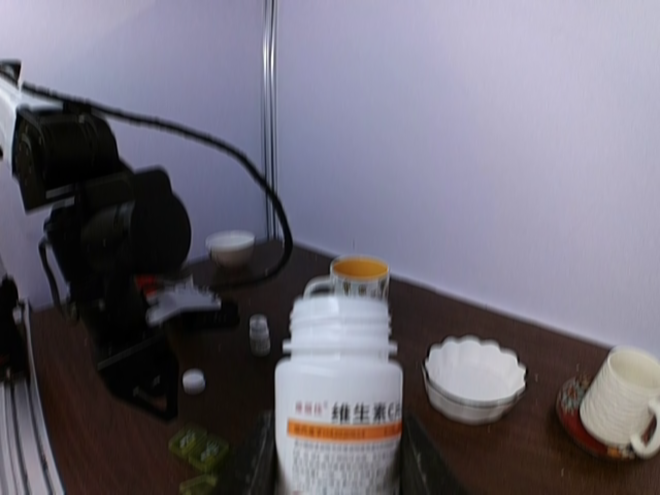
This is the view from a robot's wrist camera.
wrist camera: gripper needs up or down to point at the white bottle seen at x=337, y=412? Up, in the camera frame.
